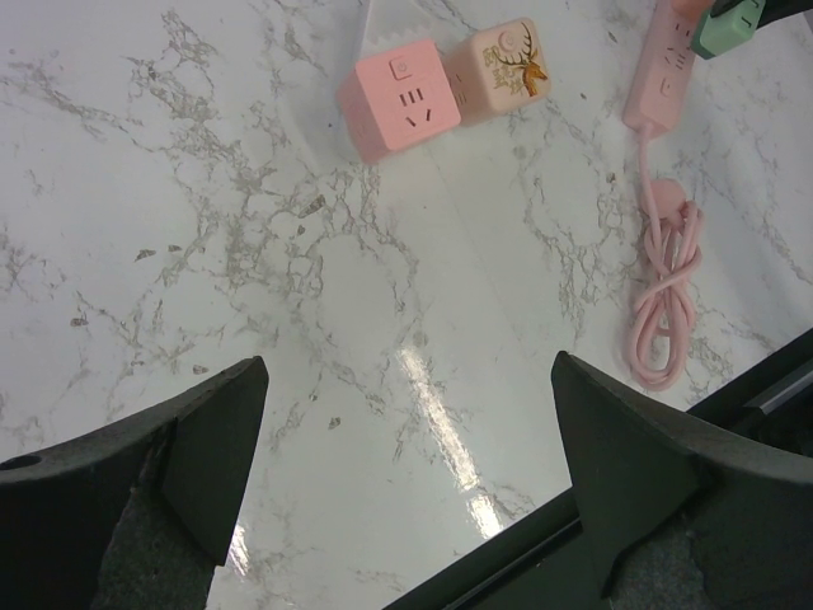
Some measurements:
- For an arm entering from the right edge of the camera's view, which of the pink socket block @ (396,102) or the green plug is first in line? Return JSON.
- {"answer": "the green plug"}
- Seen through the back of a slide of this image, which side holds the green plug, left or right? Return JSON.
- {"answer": "left"}
